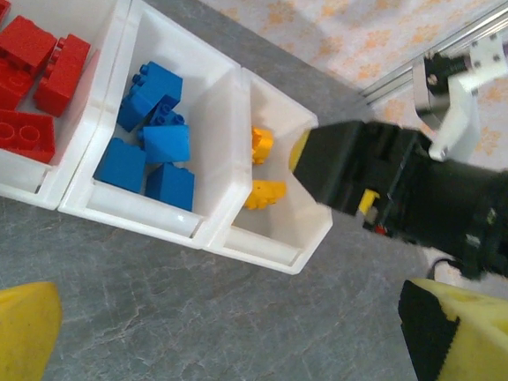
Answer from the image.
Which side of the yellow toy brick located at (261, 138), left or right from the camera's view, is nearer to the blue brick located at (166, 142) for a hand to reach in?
Left
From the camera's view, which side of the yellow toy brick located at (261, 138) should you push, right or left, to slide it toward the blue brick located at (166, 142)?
Right
